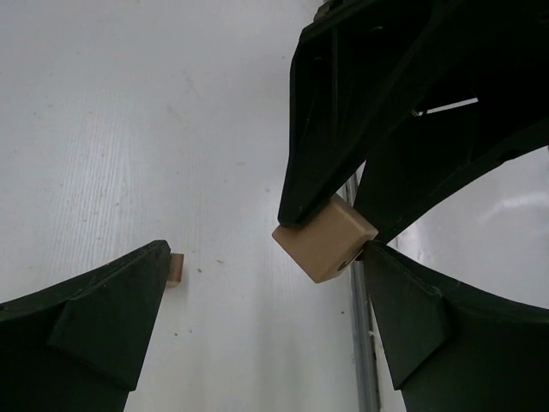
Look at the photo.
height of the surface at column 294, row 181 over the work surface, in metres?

0.308 m

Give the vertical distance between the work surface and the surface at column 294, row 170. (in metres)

0.307 m

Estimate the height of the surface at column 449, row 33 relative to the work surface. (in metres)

0.366 m

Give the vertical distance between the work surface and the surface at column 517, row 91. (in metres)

0.349 m

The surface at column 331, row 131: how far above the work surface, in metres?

0.323 m

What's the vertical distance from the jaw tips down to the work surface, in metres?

0.282 m

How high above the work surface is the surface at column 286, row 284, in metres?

0.000 m

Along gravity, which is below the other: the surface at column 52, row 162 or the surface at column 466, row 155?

the surface at column 52, row 162

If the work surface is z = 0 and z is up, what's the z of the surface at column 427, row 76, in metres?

0.355 m

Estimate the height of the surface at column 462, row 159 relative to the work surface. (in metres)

0.331 m

